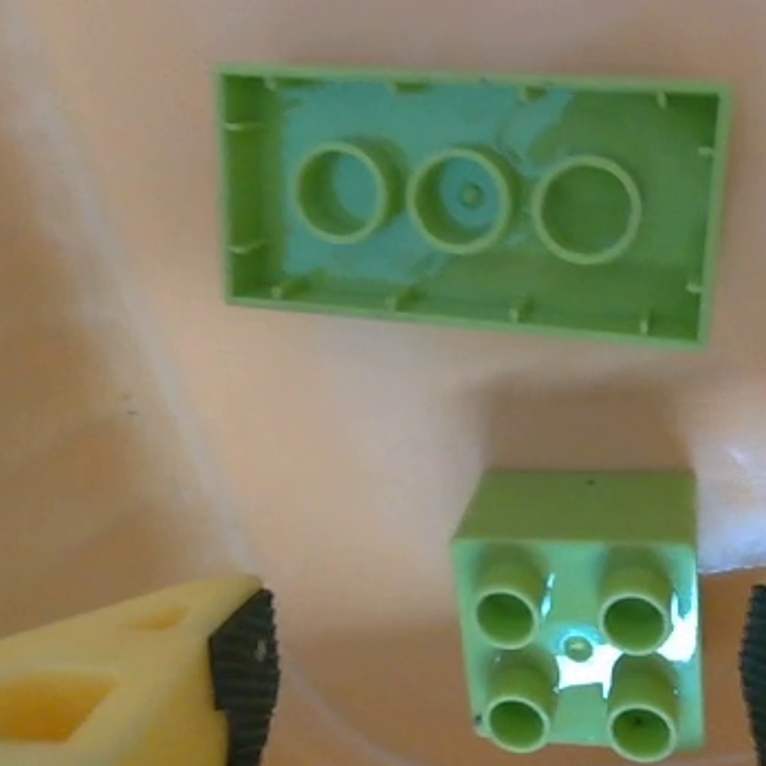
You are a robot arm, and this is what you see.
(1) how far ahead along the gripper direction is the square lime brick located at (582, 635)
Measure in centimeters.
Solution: 1.1 cm forward.
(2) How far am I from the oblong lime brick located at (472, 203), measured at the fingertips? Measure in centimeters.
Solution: Around 4.8 cm to the oblong lime brick located at (472, 203).
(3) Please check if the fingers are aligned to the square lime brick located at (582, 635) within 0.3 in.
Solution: no
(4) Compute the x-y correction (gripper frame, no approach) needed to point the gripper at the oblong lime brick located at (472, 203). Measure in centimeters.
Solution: The alignment correction needed for the oblong lime brick located at (472, 203) in the gripper frame is 0.5 cm left and 3.5 cm up.
